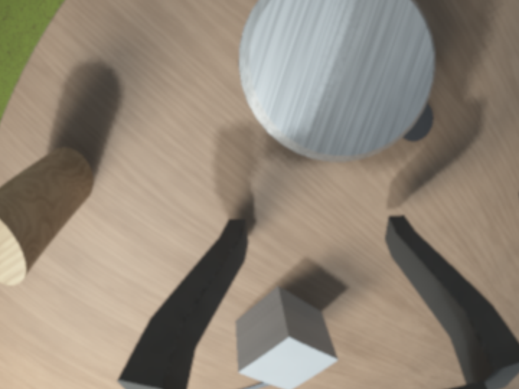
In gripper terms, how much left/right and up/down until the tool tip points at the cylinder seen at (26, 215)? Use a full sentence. Lining up the fingers on the cylinder seen at (26, 215) means moving them 11.3cm to the left and 5.1cm up.
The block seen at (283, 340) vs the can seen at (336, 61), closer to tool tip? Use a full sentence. Between the block seen at (283, 340) and the can seen at (336, 61), the closer to the fingers is the block.
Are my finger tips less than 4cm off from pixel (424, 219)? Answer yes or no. No.
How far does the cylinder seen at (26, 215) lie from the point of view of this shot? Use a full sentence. Seen from the camera, the cylinder seen at (26, 215) lies at a depth of 8.5cm.
